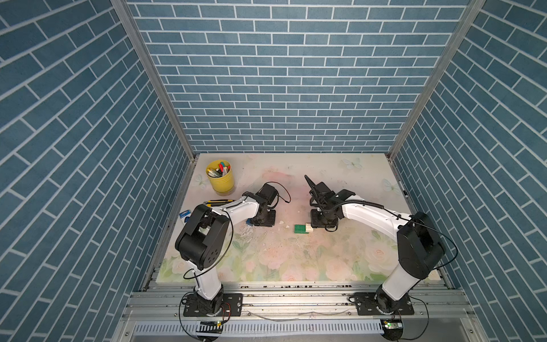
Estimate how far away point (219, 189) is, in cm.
102.7
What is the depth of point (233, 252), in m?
0.87
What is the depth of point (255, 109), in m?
1.04
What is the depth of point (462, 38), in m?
0.78
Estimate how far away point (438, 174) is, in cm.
89.9
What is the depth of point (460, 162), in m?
0.79
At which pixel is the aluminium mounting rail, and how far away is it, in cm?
(271, 311), 74.5 cm
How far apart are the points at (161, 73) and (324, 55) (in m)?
0.69
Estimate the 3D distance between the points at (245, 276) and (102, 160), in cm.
62.6
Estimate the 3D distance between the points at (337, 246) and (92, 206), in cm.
86.6
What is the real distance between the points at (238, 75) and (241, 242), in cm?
72.0
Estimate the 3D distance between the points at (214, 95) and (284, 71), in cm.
34.5
